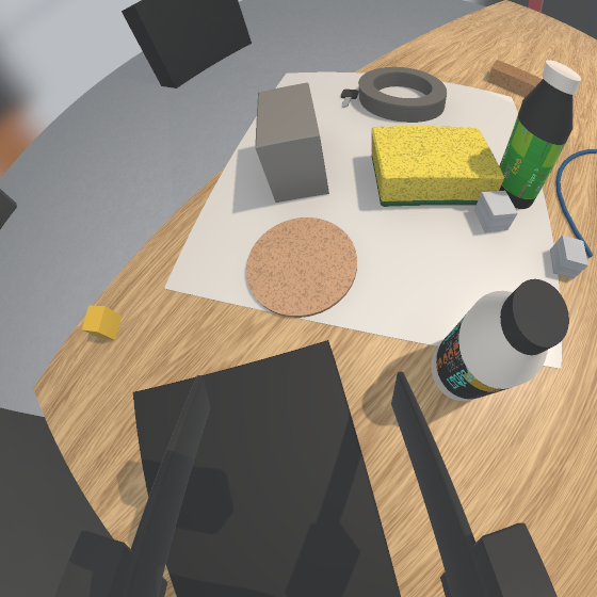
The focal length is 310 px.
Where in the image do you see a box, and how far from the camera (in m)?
[271, 484], 0.139 m

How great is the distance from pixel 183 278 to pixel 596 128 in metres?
0.62

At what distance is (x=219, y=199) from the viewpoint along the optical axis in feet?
1.00

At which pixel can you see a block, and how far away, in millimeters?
(290, 143), 223 millimeters

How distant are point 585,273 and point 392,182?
20.7 cm

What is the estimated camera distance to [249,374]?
0.17 meters

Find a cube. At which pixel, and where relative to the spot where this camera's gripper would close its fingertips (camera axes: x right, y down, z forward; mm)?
[495,211], offset (162, -111, 90)

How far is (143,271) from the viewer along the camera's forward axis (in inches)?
11.37

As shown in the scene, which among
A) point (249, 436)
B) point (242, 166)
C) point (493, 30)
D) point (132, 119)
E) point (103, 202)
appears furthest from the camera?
point (132, 119)

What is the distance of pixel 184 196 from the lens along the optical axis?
1.31 m

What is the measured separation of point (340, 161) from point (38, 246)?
2074 millimetres

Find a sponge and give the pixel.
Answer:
(432,165)

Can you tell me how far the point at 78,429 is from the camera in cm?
23.2

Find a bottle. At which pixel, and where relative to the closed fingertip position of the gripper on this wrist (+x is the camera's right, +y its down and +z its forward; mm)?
[500, 341], offset (87, -20, -10)

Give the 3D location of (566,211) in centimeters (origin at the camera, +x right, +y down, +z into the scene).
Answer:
(27.2, -8.8, 22.4)

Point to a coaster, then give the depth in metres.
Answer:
[302,267], 0.251 metres

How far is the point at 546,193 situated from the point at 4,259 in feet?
9.14

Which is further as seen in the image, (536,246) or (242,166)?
(242,166)

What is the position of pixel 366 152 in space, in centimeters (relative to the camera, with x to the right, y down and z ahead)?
(7.1, -15.3, 29.8)

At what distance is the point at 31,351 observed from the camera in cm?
115.3

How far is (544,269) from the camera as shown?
21.3 centimetres

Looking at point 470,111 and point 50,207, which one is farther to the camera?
point 50,207

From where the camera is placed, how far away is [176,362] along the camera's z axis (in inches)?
9.52
